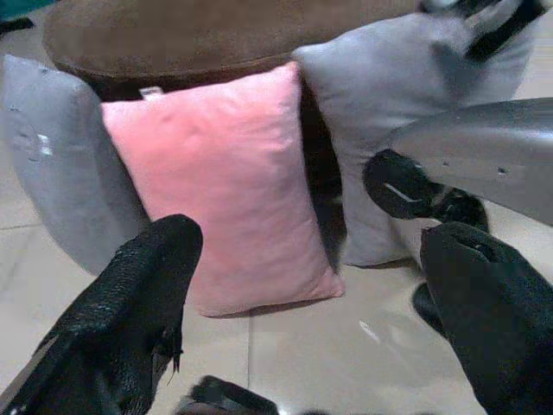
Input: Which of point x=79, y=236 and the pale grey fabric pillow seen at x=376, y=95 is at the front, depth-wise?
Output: The pale grey fabric pillow seen at x=376, y=95 sits closer.
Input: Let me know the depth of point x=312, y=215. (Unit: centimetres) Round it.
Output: Somewhere near 55 centimetres.
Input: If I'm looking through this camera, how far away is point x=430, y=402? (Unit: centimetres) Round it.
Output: 54 centimetres from the camera.
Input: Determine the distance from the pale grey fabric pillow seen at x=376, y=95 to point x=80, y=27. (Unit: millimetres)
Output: roughly 464 millimetres
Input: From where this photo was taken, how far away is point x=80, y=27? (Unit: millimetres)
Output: Approximately 535 millimetres.
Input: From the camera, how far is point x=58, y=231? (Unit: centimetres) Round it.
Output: I'd say 59 centimetres.
